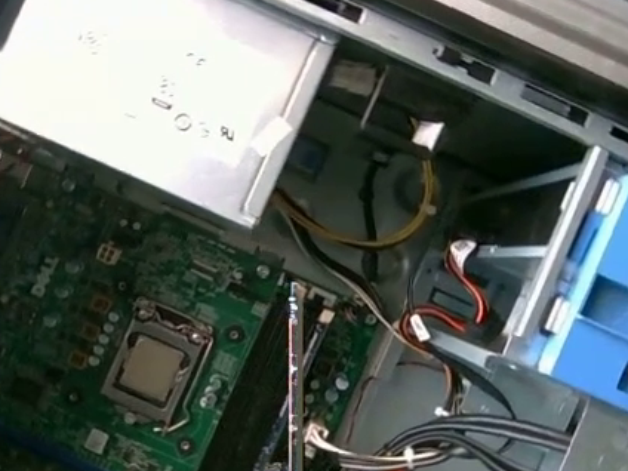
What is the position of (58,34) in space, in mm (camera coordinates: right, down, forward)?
(-96, -76, 216)

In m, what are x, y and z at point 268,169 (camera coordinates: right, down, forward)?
(-0.017, -0.025, 0.222)

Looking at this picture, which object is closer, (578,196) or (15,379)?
(578,196)

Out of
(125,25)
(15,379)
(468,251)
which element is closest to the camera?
(125,25)

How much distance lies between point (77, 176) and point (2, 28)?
151mm

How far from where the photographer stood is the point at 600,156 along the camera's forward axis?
0.746 feet

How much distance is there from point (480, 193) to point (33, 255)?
0.273m

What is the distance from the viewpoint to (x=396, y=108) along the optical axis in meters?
0.235

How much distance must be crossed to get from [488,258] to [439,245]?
6.9cm

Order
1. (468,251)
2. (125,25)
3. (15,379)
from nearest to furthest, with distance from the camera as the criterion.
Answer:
1. (125,25)
2. (468,251)
3. (15,379)

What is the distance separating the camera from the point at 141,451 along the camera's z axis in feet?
1.144

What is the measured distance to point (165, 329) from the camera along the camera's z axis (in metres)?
0.350

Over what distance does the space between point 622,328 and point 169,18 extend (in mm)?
205

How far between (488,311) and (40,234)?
26.3cm

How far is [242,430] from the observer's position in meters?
0.351

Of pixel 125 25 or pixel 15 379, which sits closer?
pixel 125 25

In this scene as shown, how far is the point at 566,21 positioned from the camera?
0.220 meters

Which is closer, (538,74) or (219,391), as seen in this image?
(538,74)

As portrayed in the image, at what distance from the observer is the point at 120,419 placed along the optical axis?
0.348m

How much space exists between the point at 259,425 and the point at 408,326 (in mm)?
107

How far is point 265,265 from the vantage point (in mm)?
363

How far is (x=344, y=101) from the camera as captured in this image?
36.1 centimetres

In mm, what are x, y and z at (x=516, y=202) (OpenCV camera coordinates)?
(98, -16, 298)
